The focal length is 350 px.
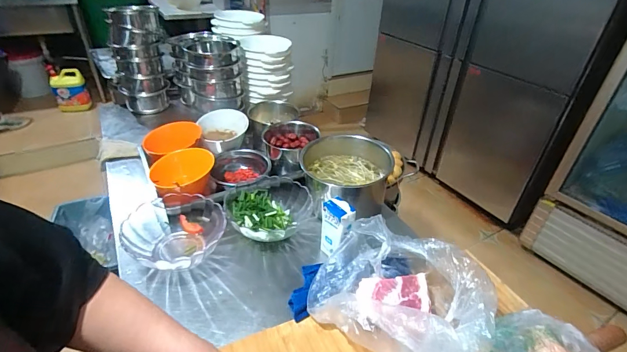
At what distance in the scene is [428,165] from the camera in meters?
2.219

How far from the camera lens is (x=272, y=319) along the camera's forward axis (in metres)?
0.611

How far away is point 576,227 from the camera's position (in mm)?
1696

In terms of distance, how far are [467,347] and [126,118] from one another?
4.269 ft

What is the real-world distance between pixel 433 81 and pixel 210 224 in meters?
1.468

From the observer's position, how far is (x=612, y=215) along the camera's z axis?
63.98 inches

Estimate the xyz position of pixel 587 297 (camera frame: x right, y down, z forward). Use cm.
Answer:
(136.6, 60.7, 172.7)

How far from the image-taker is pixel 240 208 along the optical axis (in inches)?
31.89

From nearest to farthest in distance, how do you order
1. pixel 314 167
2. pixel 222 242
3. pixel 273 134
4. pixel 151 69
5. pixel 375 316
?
pixel 375 316 < pixel 222 242 < pixel 314 167 < pixel 273 134 < pixel 151 69

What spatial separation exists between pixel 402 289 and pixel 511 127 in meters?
1.731

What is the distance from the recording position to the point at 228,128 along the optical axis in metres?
1.097

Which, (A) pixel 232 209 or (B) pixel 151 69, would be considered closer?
(A) pixel 232 209

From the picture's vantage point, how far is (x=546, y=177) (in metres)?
1.874

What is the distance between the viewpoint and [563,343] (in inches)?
18.02

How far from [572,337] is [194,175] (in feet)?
2.695

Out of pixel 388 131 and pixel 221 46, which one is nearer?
pixel 221 46

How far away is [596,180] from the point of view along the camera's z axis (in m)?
1.650

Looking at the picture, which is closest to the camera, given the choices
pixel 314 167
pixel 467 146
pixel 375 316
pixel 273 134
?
pixel 375 316

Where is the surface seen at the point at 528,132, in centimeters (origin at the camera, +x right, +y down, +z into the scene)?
(119.0, -24.2, 191.6)

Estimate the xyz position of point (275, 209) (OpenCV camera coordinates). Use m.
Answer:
(-0.092, 0.081, 0.843)

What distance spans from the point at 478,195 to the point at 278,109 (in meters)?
1.497

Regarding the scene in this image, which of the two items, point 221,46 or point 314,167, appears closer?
point 314,167

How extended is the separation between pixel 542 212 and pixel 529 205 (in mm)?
170
